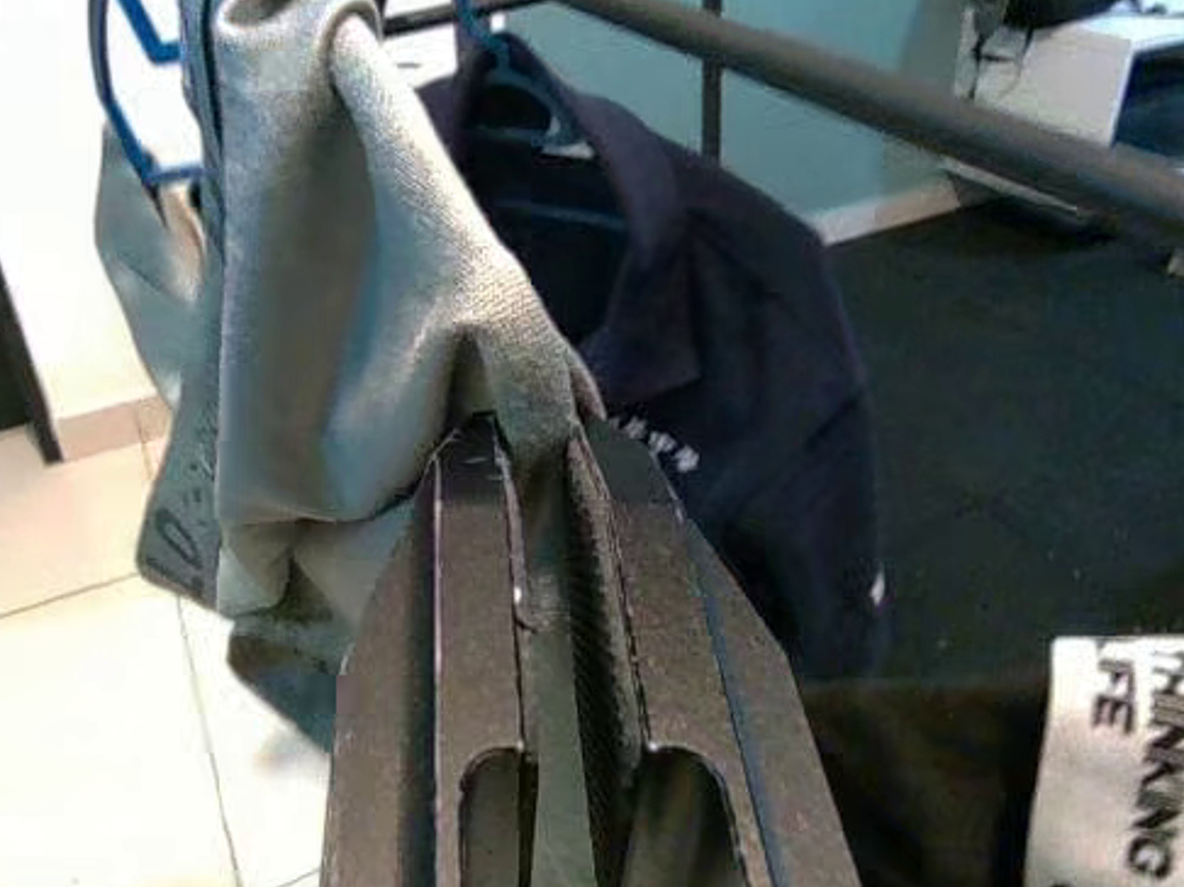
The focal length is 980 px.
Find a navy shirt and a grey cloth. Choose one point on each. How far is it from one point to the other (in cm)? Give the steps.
Navy shirt: at (693, 293), depth: about 50.7 cm
Grey cloth: at (359, 313), depth: about 12.3 cm
Offset across the image: about 13.8 cm
Depth offset = 50.7 - 12.3 = 38.4 cm
Total distance = sqrt(offset across the image^2 + depth offset^2) = sqrt(13.8^2 + 38.4^2) = 40.8 cm
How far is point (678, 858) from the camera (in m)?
0.07
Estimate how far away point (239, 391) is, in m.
0.13
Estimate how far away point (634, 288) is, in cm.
49.5
